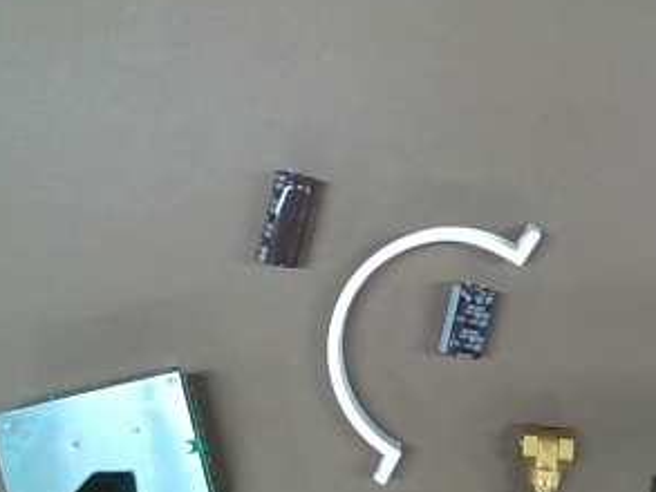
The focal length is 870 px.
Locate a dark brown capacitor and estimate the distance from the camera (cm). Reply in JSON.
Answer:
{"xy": [287, 218], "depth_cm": 58.3}

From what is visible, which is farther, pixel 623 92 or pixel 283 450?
pixel 283 450

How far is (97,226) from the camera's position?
0.626 metres

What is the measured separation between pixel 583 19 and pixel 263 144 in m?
0.237

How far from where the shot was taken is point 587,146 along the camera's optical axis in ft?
1.887

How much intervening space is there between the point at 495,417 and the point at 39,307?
0.325m

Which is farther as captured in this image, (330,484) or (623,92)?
(330,484)

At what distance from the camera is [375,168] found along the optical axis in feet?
1.958

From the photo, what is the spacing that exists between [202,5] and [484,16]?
0.195 m

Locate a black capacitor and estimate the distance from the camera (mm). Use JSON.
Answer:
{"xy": [471, 318], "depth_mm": 579}

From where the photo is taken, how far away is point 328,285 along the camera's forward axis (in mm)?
606

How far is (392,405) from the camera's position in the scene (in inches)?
23.81

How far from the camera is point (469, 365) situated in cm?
59.6

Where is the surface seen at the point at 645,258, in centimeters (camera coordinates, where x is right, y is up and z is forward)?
(21.8, -0.9, 57.4)

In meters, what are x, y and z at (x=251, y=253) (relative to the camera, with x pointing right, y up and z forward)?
(-0.050, -0.005, 0.612)

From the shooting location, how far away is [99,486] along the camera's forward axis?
153mm

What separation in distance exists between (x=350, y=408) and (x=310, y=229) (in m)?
0.124

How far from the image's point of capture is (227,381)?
2.034 ft

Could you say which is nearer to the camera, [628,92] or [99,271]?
[628,92]
